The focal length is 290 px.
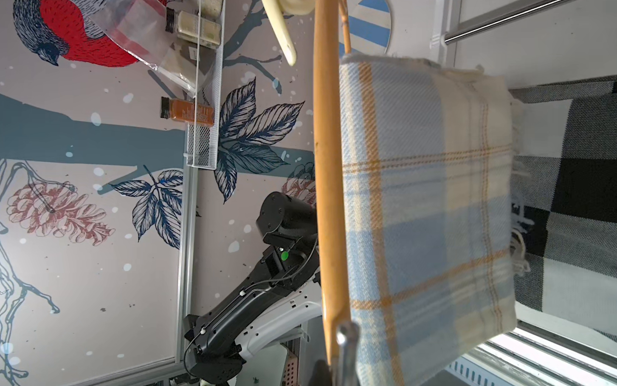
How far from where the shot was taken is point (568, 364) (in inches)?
14.30

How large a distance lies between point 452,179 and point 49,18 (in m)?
0.777

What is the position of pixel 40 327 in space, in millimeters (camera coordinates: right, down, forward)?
(-553, 264, 625)

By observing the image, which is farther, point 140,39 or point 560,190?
point 140,39

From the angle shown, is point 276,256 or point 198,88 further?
point 198,88

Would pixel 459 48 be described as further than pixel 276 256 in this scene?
Yes

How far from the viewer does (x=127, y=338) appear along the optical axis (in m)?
0.709

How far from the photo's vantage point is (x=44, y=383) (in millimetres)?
632

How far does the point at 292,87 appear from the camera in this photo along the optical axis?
0.899m

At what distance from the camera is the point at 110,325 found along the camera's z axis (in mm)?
691

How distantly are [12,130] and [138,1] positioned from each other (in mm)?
334

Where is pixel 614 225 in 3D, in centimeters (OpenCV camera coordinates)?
(39.0, 3.9, 33.0)

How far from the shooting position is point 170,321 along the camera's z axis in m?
0.761

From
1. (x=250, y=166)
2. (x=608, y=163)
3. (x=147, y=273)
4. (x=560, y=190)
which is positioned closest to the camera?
(x=608, y=163)

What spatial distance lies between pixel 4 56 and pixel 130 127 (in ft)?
0.678

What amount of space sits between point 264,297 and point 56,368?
53.7 centimetres

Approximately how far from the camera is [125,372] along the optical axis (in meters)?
0.708

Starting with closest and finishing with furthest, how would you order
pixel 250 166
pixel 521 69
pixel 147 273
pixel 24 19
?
1. pixel 521 69
2. pixel 24 19
3. pixel 147 273
4. pixel 250 166

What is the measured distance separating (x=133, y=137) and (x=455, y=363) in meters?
0.813

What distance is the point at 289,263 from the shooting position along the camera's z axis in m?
0.462

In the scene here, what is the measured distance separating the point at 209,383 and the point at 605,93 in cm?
74.6

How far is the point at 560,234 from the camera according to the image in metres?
0.373

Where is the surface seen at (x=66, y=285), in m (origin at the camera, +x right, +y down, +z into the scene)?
(-0.513, 0.187, 0.644)
